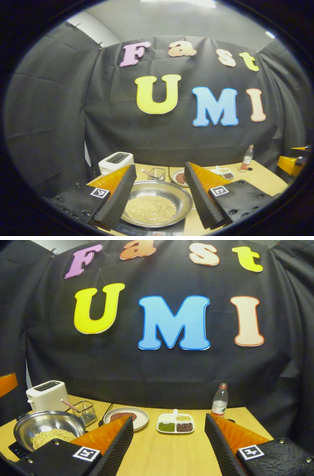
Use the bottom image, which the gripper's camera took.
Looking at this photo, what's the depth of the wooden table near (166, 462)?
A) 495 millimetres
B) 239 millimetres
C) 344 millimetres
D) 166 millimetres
C)
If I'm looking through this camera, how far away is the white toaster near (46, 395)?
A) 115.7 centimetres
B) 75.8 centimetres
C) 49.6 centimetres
C)
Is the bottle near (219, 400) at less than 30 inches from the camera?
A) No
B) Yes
B)
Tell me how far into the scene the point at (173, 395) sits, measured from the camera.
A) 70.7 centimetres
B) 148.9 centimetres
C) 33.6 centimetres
A)
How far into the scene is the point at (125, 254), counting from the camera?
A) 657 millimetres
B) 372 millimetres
A)
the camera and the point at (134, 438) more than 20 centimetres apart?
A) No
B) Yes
B)
